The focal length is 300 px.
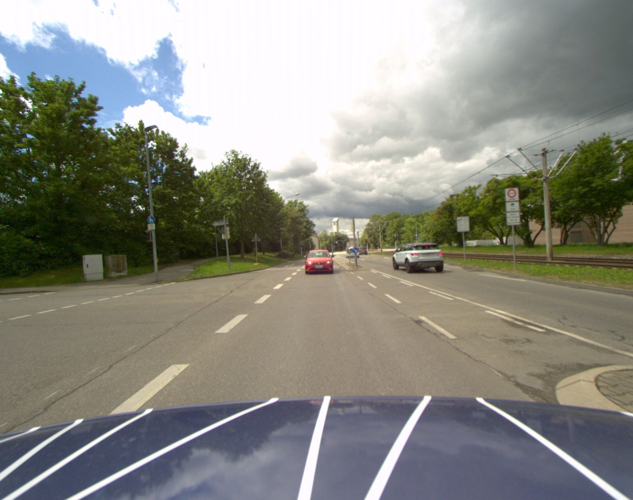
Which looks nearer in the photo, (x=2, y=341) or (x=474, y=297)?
(x=2, y=341)

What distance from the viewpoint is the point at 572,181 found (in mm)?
20856

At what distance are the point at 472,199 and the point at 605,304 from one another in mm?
34206

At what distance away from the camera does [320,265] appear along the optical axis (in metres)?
17.4

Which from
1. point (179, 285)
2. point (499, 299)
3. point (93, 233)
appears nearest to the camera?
point (499, 299)

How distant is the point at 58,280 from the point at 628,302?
24.0m

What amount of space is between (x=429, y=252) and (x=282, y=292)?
294 inches

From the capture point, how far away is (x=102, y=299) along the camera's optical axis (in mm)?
11764

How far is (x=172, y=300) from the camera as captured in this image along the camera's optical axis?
10.8 metres

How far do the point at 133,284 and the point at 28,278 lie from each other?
19.9ft

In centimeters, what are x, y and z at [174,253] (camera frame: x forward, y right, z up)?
(2965, -1389, -33)

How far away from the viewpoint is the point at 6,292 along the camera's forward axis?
568 inches

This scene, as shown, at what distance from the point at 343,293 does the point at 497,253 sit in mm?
26793

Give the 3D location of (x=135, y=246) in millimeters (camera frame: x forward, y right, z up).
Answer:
(23422, -13938, 243)

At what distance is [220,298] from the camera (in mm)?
10942

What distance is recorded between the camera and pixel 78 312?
923 cm

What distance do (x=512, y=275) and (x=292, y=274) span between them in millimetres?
12033

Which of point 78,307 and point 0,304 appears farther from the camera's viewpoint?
point 0,304

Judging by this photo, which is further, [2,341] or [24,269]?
[24,269]

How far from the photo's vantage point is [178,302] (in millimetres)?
10466

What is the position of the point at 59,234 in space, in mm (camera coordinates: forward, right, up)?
(19408, -16206, 969)

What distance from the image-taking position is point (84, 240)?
22.4 metres

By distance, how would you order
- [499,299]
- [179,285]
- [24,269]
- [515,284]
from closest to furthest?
[499,299]
[515,284]
[179,285]
[24,269]
